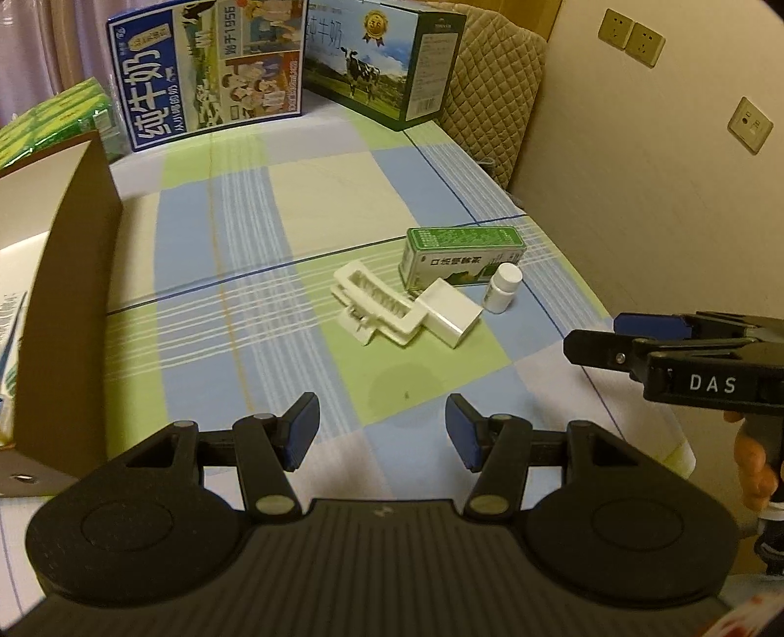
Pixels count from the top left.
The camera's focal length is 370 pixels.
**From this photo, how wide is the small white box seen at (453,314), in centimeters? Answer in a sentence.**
In reality, the small white box seen at (453,314) is 5 cm wide.

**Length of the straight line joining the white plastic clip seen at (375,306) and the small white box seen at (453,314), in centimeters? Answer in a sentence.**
The distance from the white plastic clip seen at (375,306) to the small white box seen at (453,314) is 7 cm.

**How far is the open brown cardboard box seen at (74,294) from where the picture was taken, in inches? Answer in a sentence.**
Relative to the camera, the open brown cardboard box seen at (74,294) sits at a depth of 9 in.

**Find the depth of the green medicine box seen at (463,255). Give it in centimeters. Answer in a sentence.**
The distance from the camera to the green medicine box seen at (463,255) is 32 cm.

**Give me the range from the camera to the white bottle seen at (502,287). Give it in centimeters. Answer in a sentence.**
In this image, the depth of the white bottle seen at (502,287) is roughly 32 cm.

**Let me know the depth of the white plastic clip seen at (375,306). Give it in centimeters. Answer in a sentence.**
The white plastic clip seen at (375,306) appears at a camera distance of 30 cm.

